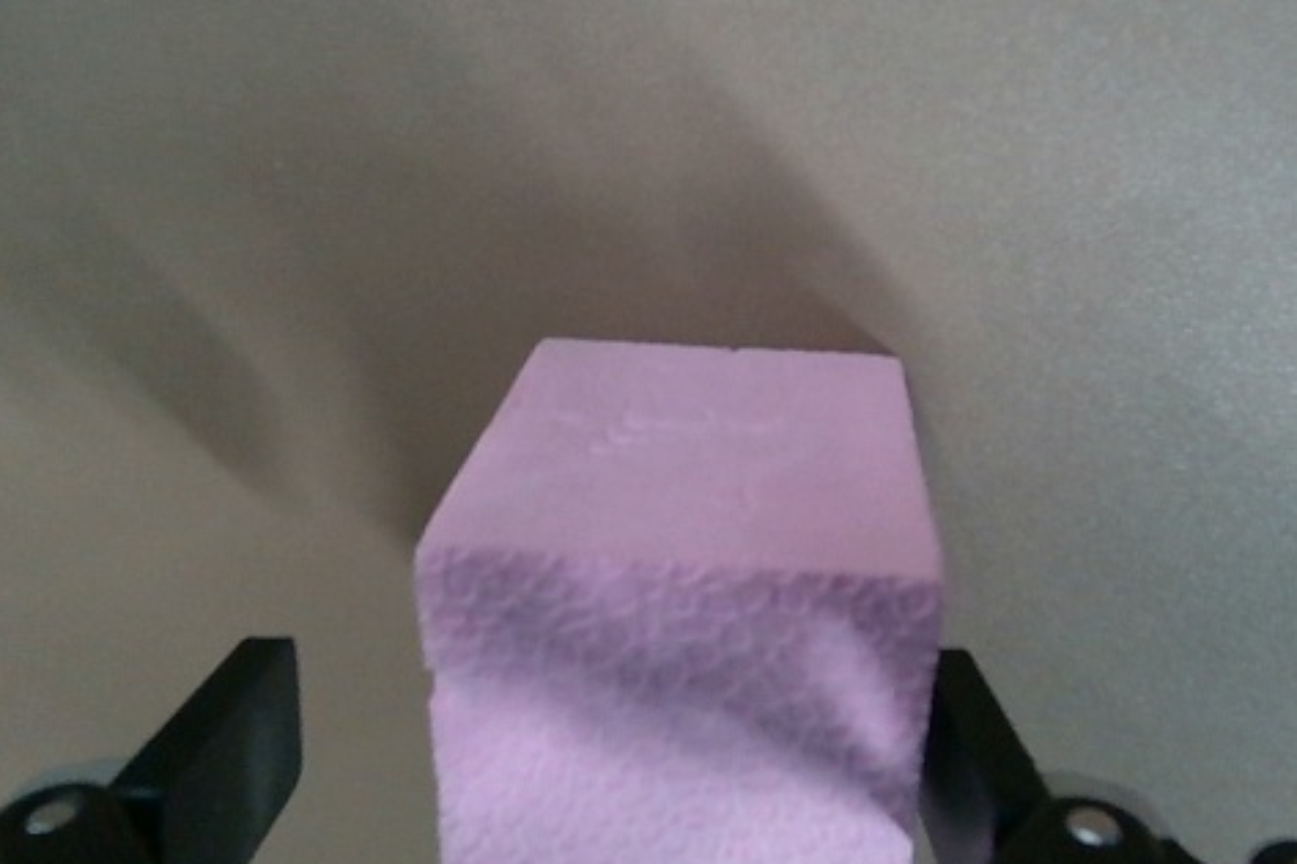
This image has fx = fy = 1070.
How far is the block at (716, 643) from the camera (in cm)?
12.1
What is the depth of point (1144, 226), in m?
0.161
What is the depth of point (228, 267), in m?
0.179
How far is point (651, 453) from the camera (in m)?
0.139
